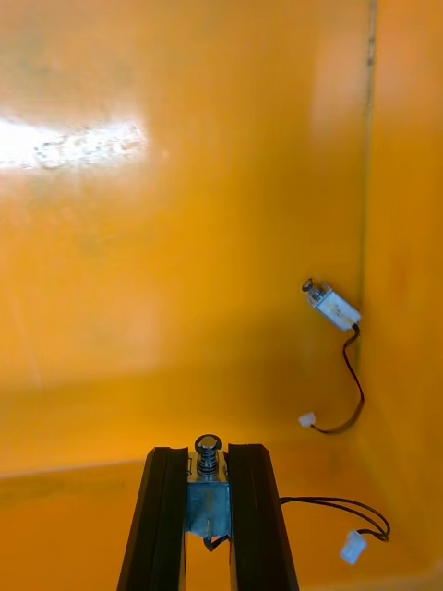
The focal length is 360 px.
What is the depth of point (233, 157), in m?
0.139
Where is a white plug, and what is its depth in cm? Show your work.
Pixel: (353, 547)
Edges: (344, 562), (360, 534)
Apparent size = √((360 − 344)² + (562 − 534)²) = 32 px
Physical size ≈ 1.3 cm
Depth = focal length × physical size ÷ apparent size = 360 × 1.3 ÷ 32 = 14.6 cm
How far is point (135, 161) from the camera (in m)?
0.137
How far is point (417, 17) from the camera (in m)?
0.107
